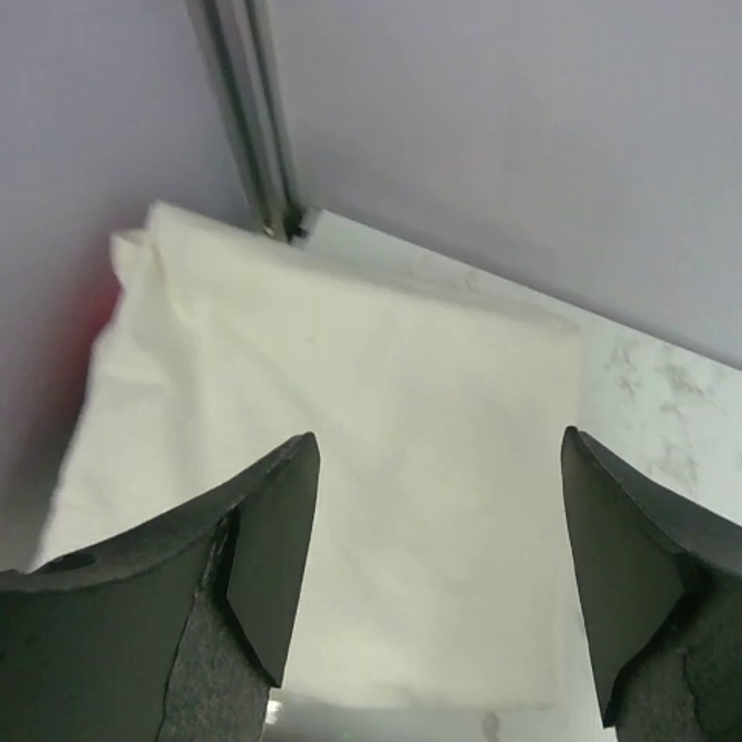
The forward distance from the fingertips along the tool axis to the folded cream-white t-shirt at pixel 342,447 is 8.8 cm.
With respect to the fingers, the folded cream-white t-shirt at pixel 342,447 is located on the left.
